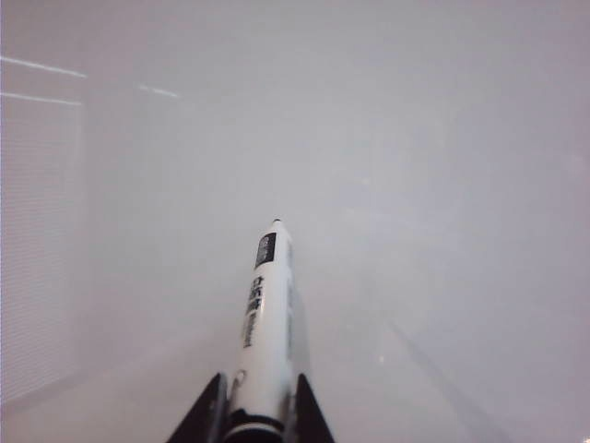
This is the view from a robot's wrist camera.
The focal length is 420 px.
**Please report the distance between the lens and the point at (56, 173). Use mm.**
364 mm

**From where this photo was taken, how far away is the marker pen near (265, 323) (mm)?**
117 mm

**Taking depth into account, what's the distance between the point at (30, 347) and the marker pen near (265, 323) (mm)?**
385 mm

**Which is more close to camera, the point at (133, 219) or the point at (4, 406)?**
The point at (133, 219)

